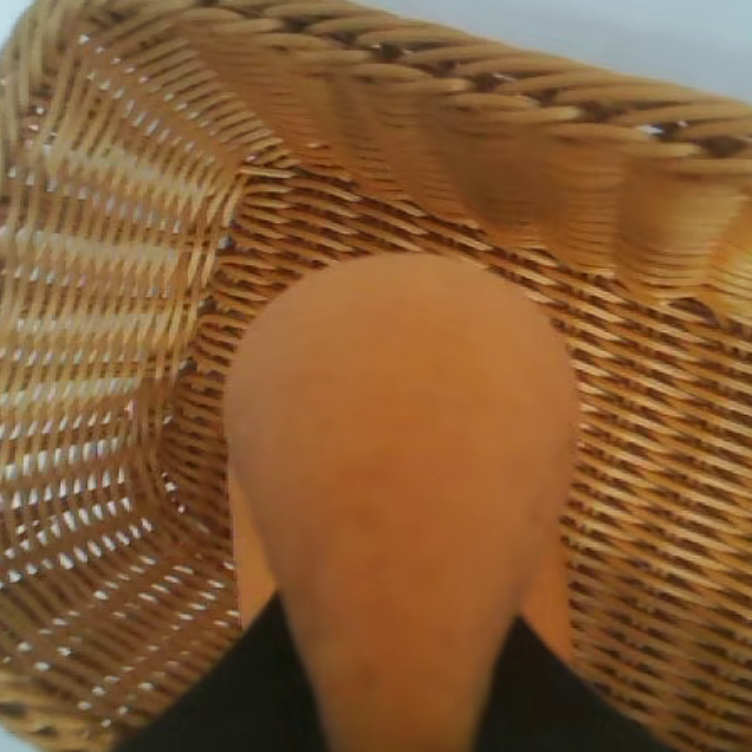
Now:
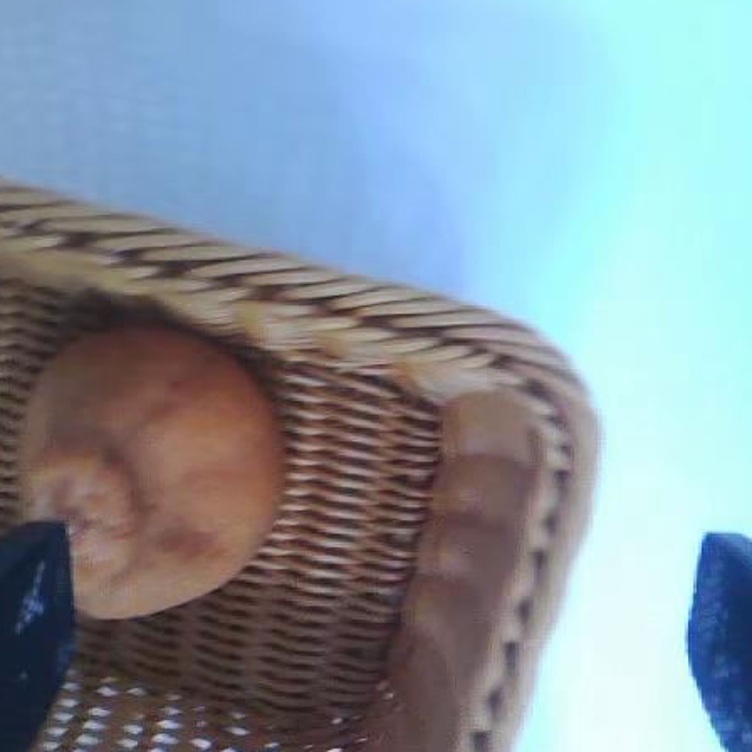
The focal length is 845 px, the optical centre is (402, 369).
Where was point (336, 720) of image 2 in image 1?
out of view
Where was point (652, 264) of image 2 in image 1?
out of view
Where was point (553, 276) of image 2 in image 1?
out of view
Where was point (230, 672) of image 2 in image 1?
[636, 710]
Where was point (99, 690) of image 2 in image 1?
hidden
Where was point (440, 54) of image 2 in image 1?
out of view
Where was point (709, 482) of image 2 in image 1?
out of view
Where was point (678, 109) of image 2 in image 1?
out of view
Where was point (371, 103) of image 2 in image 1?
out of view
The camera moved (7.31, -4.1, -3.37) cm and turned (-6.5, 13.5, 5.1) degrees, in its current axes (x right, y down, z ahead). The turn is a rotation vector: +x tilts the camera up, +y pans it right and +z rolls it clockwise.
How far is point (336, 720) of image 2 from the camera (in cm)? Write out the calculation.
In image 1: out of view, so can't triangulate
Depth by eye ~ 29.4 cm
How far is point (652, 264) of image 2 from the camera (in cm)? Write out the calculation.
In image 1: out of view, so can't triangulate
Depth by eye ~ 27.4 cm
